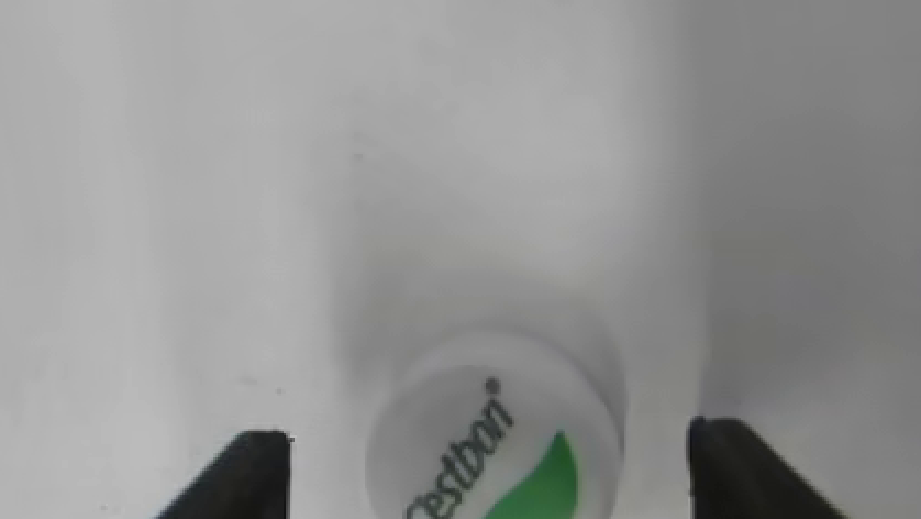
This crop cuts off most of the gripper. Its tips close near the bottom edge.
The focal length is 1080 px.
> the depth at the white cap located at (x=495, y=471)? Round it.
~13 cm.
